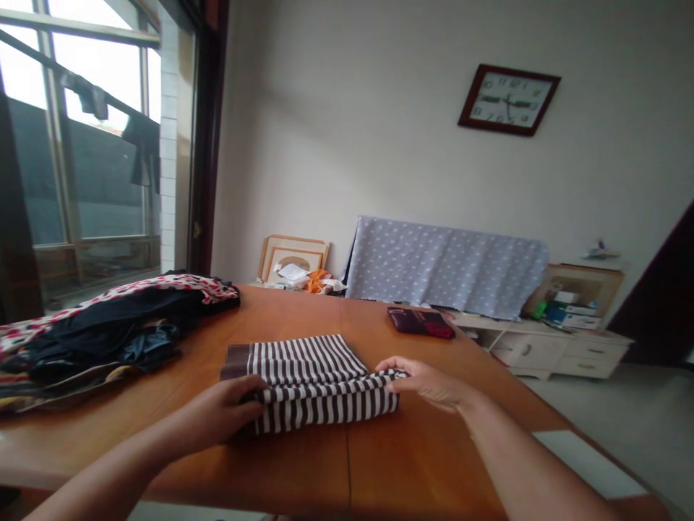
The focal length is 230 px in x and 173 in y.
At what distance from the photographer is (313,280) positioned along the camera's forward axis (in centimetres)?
152.4

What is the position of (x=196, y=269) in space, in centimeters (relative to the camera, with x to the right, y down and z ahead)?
(-101.3, 8.2, 148.1)

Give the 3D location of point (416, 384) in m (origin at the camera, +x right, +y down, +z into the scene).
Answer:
(0.107, 0.255, 0.356)

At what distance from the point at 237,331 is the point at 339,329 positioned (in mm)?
293

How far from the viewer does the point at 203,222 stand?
1.419m

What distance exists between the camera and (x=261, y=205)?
1615 mm

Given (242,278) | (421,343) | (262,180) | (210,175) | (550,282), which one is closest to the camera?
(421,343)

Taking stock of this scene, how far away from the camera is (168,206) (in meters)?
1.366

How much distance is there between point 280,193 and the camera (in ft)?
5.367

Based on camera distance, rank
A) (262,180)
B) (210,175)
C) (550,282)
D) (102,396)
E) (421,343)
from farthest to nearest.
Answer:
(550,282) → (262,180) → (210,175) → (421,343) → (102,396)

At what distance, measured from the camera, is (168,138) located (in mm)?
1271

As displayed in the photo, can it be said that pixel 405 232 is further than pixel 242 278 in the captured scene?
No

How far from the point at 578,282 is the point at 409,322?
217.4cm

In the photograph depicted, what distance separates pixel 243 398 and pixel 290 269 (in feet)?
4.781

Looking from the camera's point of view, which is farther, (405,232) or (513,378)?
(405,232)

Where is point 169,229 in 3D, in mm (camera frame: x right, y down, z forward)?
(-1137, -263, 1414)

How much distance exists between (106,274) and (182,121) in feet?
4.402

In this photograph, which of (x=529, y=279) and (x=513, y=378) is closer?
(x=513, y=378)

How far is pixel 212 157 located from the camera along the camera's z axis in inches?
52.09

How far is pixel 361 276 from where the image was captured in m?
1.570

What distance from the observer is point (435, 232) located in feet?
5.081

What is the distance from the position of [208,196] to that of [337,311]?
1.240 meters

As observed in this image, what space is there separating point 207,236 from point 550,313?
8.857ft
